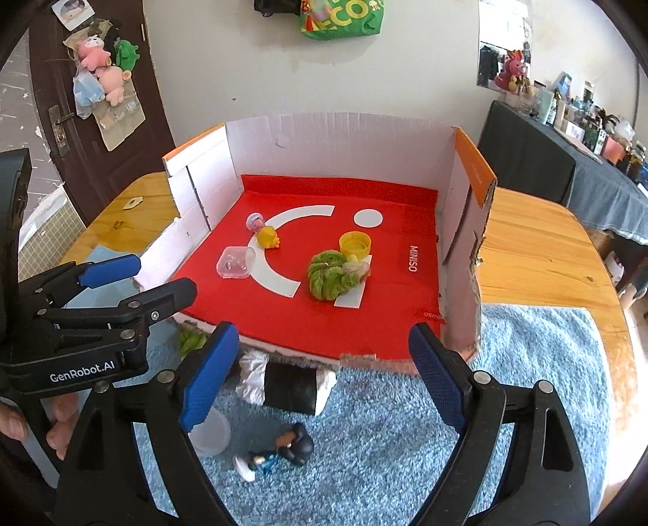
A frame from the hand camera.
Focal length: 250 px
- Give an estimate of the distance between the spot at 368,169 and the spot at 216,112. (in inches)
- ~52.3 inches
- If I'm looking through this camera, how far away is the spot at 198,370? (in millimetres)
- ~74 millimetres
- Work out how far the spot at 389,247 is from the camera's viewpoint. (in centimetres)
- ~24.0 centimetres
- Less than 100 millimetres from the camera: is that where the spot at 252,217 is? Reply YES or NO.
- NO
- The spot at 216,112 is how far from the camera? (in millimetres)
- ~1162 millimetres
